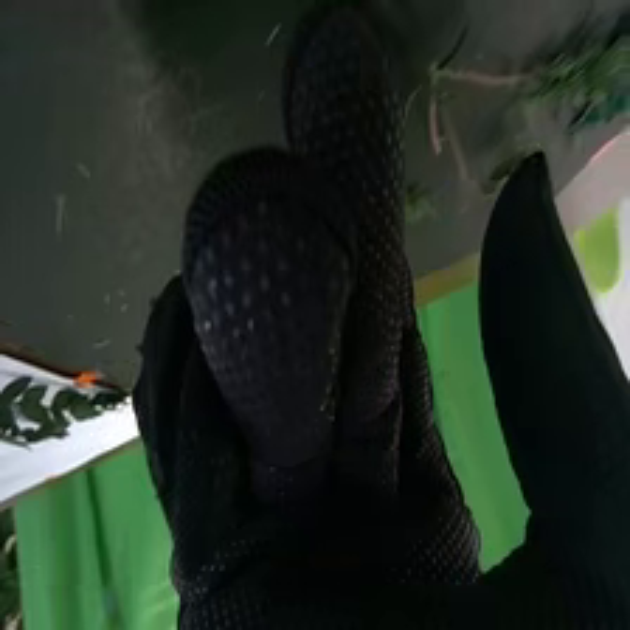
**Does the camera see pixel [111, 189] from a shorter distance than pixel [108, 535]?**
yes

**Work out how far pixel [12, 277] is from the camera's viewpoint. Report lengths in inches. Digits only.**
5.1

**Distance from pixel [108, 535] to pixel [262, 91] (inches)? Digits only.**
56.6

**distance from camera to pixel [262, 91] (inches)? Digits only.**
4.3

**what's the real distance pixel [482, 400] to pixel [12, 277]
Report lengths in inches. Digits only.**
53.1

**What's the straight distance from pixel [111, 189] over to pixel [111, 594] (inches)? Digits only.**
55.3

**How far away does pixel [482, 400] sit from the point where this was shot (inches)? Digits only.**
48.2

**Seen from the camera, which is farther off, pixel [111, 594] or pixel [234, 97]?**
pixel [111, 594]

